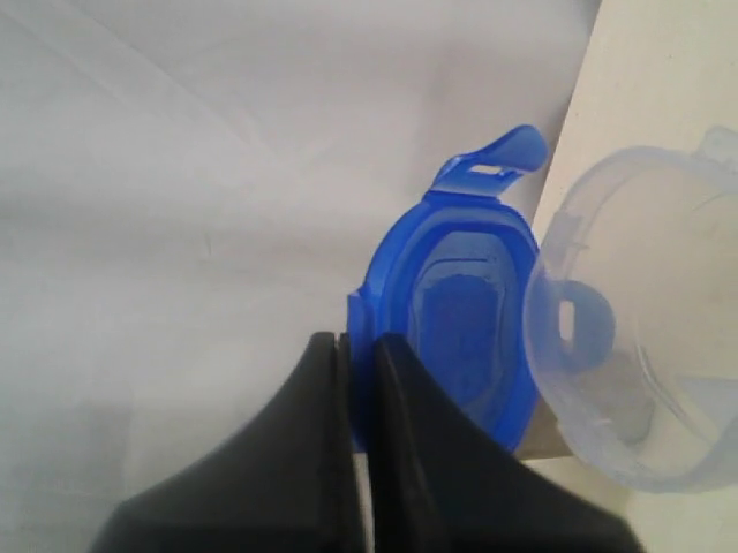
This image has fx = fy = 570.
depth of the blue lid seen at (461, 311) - 156 mm
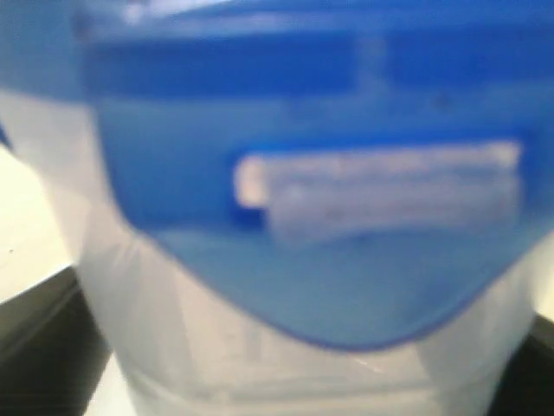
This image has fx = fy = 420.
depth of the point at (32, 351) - 76 mm
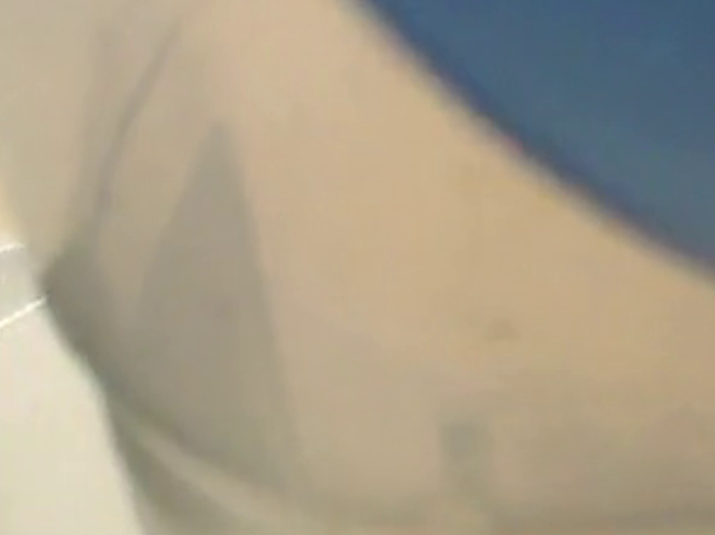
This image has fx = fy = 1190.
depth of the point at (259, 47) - 276 mm
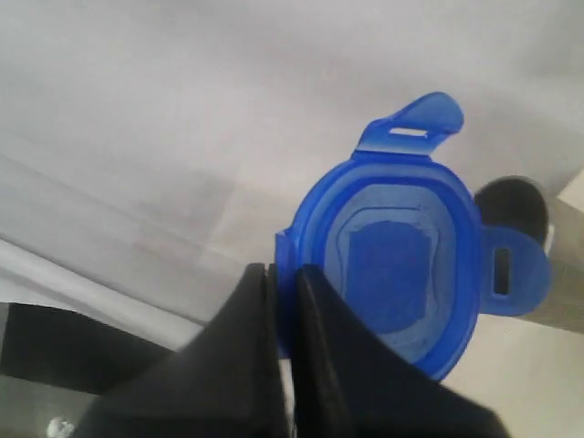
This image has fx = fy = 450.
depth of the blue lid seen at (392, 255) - 148 mm
